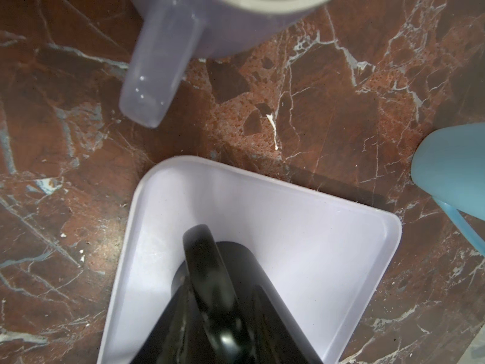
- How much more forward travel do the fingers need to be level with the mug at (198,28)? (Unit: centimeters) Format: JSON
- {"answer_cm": 0.9}
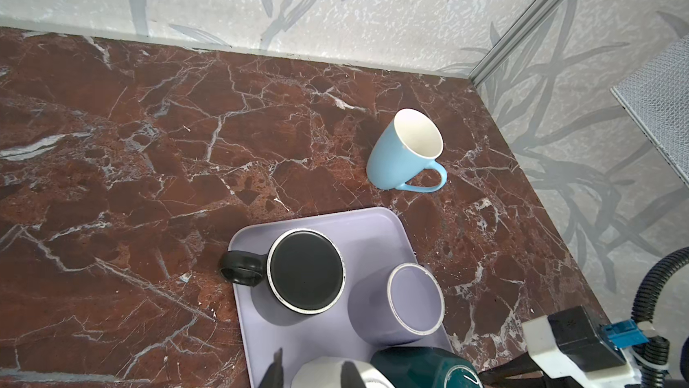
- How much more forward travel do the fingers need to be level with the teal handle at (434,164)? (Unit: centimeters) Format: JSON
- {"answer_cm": 32.4}
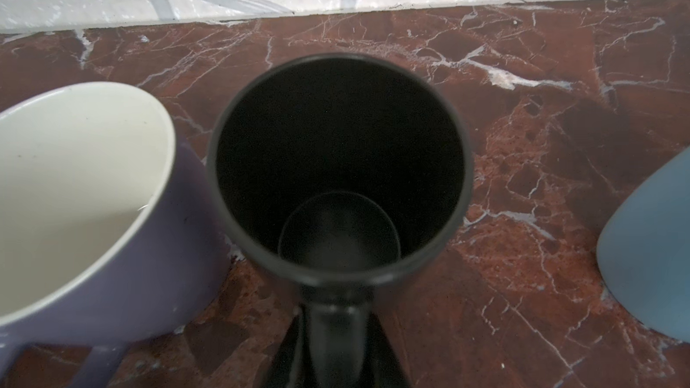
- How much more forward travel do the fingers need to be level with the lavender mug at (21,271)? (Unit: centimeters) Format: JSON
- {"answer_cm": 2.1}
